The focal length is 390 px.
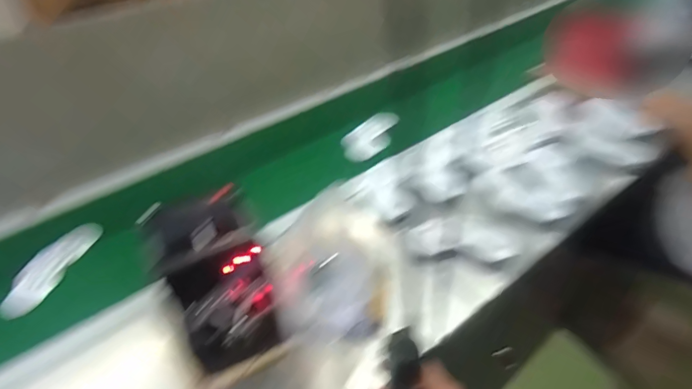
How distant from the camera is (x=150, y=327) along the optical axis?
61.1 centimetres

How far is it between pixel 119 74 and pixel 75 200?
34.1 cm

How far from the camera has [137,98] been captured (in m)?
0.644

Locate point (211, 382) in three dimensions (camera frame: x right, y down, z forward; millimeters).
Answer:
(-164, 230, 482)

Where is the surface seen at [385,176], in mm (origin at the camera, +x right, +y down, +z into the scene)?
(75, -33, 738)

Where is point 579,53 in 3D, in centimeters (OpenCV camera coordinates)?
(66.1, -39.8, 111.6)

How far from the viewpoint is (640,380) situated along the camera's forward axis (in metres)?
1.012

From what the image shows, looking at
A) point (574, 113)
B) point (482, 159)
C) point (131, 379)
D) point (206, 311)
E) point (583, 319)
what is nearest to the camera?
point (206, 311)

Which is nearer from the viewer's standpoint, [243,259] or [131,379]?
[243,259]

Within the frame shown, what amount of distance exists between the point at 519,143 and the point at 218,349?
2.201 feet

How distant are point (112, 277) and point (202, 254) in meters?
0.283

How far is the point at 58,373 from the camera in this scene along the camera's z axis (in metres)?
0.565

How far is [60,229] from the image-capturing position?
724 millimetres

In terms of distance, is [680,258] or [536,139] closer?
[536,139]

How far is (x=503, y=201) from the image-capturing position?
67.6 centimetres

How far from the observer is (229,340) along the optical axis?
468mm

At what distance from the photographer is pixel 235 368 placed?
48.9cm

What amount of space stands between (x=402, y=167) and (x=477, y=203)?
0.517 ft

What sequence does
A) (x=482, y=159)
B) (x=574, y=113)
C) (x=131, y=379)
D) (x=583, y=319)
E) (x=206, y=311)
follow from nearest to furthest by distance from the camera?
(x=206, y=311), (x=131, y=379), (x=482, y=159), (x=574, y=113), (x=583, y=319)

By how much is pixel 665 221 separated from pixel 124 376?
3.812ft

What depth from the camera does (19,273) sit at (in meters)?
0.663

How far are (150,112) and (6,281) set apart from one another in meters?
0.376

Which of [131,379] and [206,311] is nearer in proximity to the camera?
[206,311]
